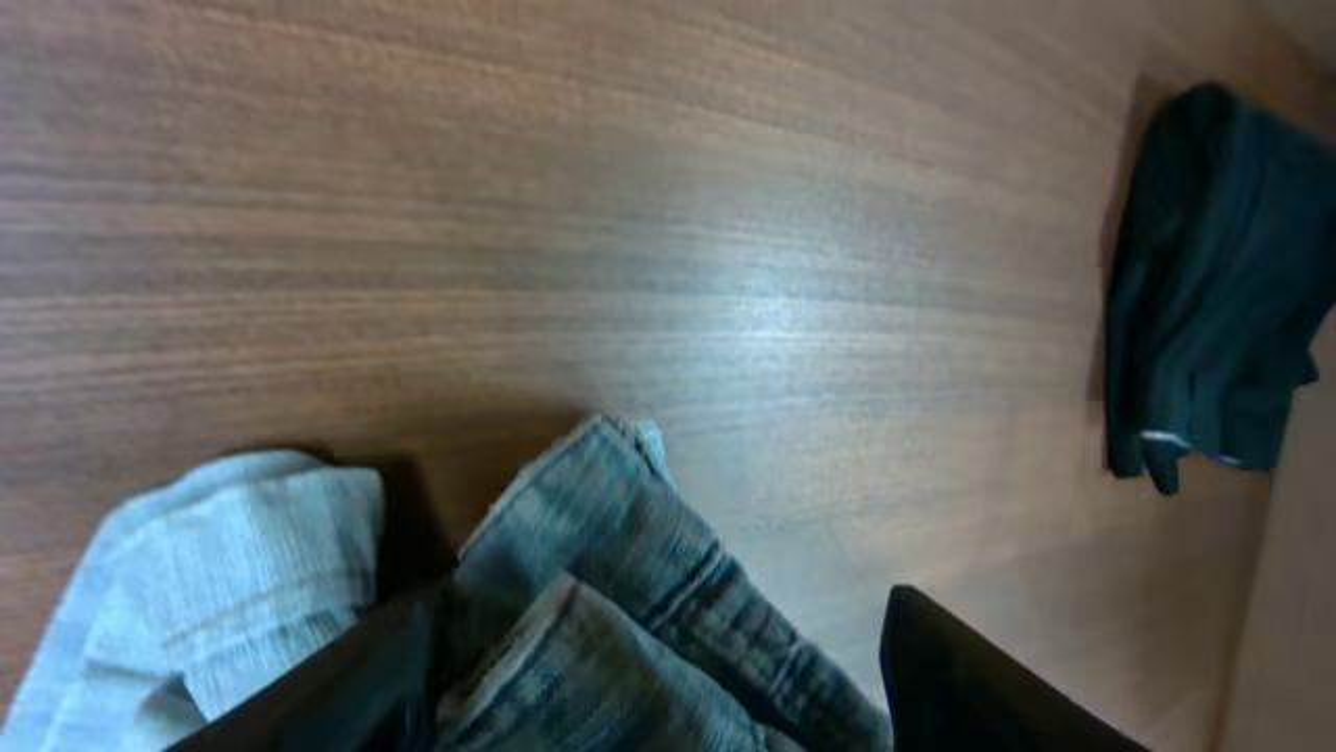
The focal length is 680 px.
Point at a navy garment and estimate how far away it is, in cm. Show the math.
Location: (1222, 293)
Opposite edges: (1197, 450), (1252, 108)
Apparent size = sqrt((1252 - 1197)^2 + (450 - 108)^2) = 346 px
Real size ≈ 22.3 cm
Depth = focal length * real size / apparent size = 680 * 22.3 / 346 = 43.8 cm
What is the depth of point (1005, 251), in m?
0.358
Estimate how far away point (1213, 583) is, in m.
0.662
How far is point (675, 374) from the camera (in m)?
0.249
